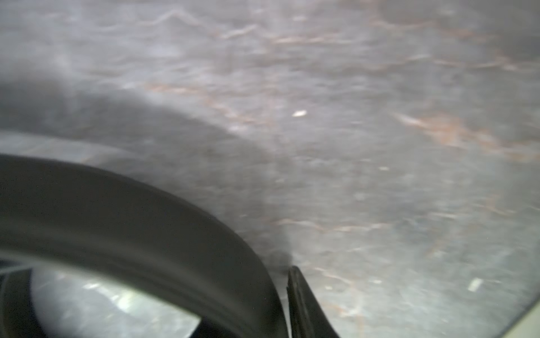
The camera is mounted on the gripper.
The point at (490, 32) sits 0.061 m from the camera.
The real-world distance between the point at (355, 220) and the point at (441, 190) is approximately 0.037 m.
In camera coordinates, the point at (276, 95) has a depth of 0.089 m.
